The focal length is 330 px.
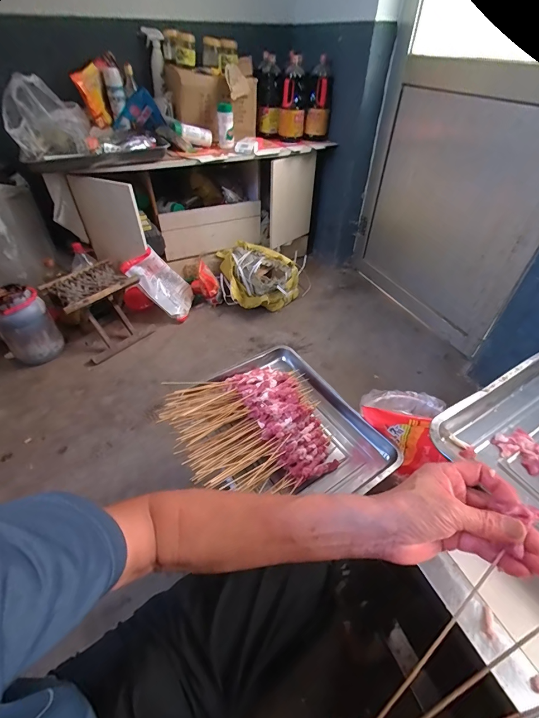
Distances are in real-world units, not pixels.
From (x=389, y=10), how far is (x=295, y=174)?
1.900ft

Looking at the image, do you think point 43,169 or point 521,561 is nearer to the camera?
point 521,561

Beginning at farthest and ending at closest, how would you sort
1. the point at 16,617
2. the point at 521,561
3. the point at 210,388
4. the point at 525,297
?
the point at 525,297
the point at 210,388
the point at 521,561
the point at 16,617

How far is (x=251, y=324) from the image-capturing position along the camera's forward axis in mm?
1415

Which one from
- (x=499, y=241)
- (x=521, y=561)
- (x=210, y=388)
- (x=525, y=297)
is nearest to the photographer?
(x=521, y=561)

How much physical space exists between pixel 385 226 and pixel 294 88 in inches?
26.52

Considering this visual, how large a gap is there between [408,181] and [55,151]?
129.0 cm

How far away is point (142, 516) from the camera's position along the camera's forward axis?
327 millimetres

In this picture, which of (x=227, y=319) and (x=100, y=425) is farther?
(x=227, y=319)

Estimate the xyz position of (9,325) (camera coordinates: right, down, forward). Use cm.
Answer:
(-84.8, -11.0, 108.7)

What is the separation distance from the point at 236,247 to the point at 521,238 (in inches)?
42.01

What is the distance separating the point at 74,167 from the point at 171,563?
54.22 inches

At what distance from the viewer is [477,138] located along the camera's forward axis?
109.2 centimetres

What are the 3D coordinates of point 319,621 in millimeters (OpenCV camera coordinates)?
(110, 571, 722)

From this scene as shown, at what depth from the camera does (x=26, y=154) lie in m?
1.02

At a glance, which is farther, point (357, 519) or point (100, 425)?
point (100, 425)

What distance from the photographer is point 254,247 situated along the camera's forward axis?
1499 millimetres

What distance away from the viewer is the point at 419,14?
1.08 meters

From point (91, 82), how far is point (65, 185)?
1.369 ft

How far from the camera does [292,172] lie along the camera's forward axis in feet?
4.78

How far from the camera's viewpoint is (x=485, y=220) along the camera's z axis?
1.16m

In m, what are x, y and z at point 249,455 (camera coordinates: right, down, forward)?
(-0.039, 0.188, 0.651)

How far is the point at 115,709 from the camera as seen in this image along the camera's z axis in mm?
309
